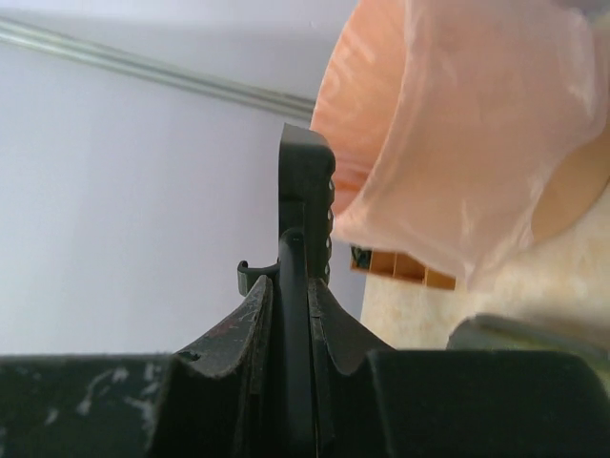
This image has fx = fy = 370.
[request] the depth at the scoop seen at (305, 182)? [m] Answer in JSON.
[reply] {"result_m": 0.175}
[request] Tell me the distance from the camera to the bin seen at (467, 125). [m] Answer in JSON.
[reply] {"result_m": 0.270}
[request] Which is nearer to the camera, would you say: point (511, 117) or point (204, 326)? Answer in JSON.
[reply] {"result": "point (511, 117)"}
[request] Is it the case that point (517, 128) lies farther from the camera than point (160, 89)? Answer in JSON.
[reply] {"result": false}
[request] need distance point (226, 293) to the bin seen at (467, 125)
[m] Answer in JSON.
[reply] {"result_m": 0.613}
[request] So how far away from us is point (226, 293) in this picture? [m] Answer in JSON.
[reply] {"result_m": 0.776}
